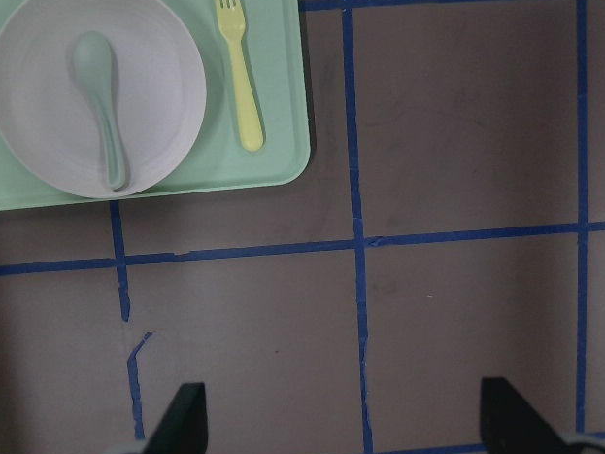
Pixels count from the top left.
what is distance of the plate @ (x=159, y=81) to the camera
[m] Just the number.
0.438

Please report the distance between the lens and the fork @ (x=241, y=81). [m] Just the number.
0.437

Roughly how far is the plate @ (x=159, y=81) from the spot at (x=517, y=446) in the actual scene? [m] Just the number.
0.423

